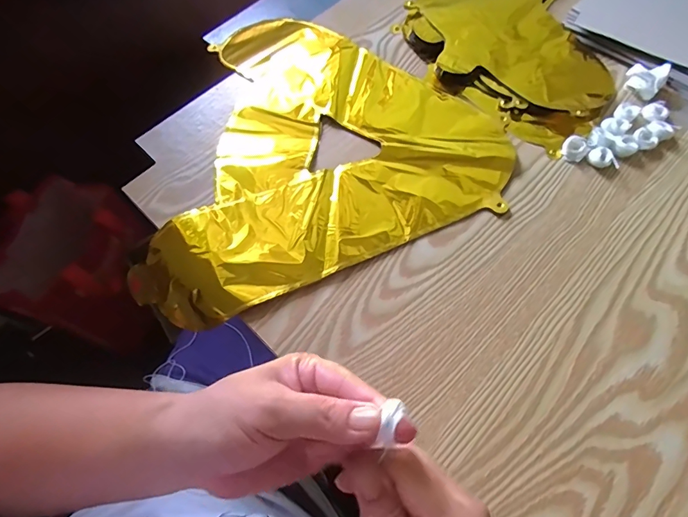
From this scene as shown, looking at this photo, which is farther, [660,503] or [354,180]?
[354,180]

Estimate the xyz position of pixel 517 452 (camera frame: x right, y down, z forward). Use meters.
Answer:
(0.123, 0.137, 0.305)

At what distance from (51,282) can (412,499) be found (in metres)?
0.836

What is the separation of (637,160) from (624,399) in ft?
0.770

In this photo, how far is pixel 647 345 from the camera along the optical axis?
0.336 m

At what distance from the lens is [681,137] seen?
42.1 centimetres

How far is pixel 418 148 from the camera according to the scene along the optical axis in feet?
1.386

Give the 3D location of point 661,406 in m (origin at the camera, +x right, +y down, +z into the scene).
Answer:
(0.234, 0.109, 0.317)

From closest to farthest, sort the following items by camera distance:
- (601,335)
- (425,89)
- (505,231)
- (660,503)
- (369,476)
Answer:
(369,476) → (660,503) → (601,335) → (505,231) → (425,89)

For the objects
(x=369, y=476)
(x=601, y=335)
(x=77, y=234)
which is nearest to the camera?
(x=369, y=476)

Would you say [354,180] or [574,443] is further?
[354,180]

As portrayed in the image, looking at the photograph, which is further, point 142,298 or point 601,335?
point 142,298

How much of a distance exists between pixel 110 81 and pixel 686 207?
39.88 inches

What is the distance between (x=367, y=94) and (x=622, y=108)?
0.856 ft

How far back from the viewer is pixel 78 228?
2.788ft

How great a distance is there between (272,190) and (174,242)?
10.0 centimetres

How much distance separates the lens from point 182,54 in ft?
3.446

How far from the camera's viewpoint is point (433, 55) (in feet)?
1.563

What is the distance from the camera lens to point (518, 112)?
0.445 m

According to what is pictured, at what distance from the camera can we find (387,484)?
212mm

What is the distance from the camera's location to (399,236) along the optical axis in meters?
0.379

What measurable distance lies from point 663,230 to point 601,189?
62 millimetres

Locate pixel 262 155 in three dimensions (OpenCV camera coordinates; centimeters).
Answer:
(-8.2, -10.4, 42.1)
